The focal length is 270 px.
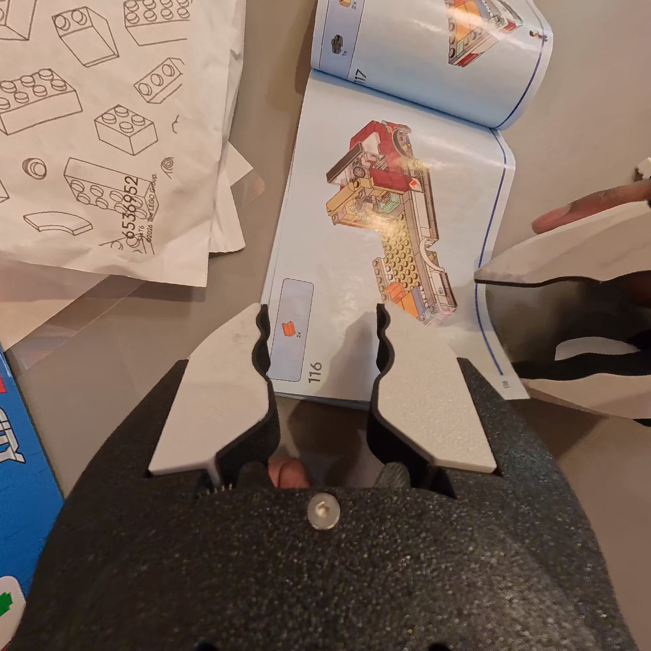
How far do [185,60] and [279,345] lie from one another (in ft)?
0.426

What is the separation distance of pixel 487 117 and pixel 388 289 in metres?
0.121

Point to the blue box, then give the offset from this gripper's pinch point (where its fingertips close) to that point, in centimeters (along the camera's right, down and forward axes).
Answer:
[24,493], offset (-11.8, 7.6, -3.6)

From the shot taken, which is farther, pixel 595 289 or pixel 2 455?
pixel 595 289

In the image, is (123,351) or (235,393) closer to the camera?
(235,393)

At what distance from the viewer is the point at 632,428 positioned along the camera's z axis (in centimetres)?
17.9

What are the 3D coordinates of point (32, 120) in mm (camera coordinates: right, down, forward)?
(-106, -74, 99)

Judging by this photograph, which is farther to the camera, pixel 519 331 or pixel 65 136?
pixel 519 331

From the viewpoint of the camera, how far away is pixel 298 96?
16.6cm

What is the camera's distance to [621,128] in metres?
0.205

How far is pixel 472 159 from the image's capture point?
0.563ft

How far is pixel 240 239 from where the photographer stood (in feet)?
0.492

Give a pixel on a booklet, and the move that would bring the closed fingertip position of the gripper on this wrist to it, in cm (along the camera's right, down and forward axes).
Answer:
(352, 274), offset (1.6, -1.9, 1.3)

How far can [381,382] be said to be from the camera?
0.081 meters

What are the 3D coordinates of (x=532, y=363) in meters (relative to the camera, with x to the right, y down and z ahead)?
(0.102, 0.019, 0.135)

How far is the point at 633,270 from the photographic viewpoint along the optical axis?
99mm

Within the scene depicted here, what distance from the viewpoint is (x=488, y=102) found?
0.158m

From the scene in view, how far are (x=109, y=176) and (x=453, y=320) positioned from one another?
180 millimetres

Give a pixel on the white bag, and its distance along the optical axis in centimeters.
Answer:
(190, 116), 11.6 centimeters

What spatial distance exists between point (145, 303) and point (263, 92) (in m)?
0.141
